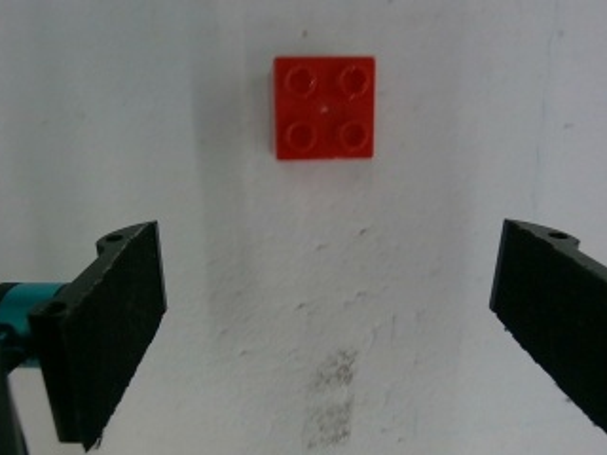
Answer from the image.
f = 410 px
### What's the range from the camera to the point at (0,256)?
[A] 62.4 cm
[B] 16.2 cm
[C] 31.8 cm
[B]

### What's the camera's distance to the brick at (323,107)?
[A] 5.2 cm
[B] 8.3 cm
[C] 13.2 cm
[C]

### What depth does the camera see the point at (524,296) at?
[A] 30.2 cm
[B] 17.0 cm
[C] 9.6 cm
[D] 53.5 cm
[C]

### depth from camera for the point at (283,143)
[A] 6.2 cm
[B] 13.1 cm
[B]

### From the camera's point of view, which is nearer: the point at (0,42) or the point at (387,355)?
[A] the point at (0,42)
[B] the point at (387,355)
[A]

